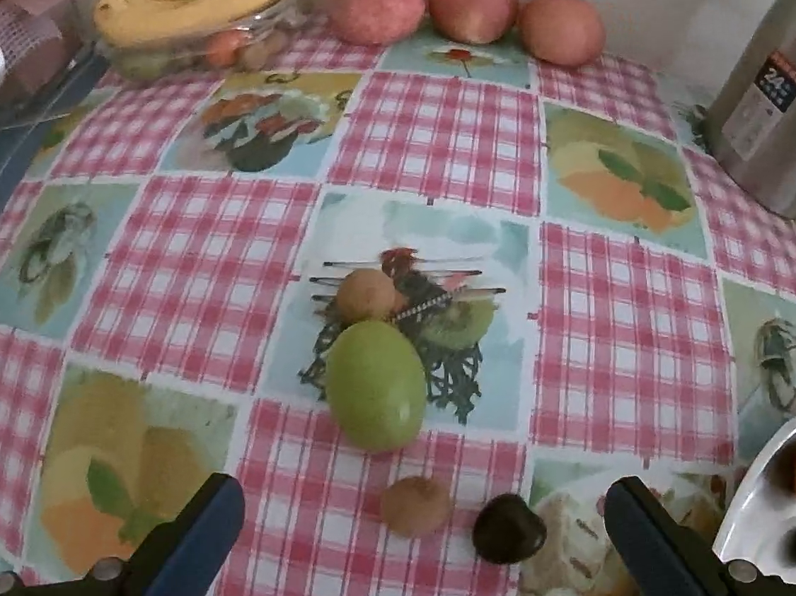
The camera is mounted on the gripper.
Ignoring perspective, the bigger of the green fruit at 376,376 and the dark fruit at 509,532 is the green fruit.
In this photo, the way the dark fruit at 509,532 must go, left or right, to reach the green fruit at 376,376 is left.
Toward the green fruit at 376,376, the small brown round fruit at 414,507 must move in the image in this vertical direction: up.
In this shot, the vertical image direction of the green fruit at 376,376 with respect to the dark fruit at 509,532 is up.
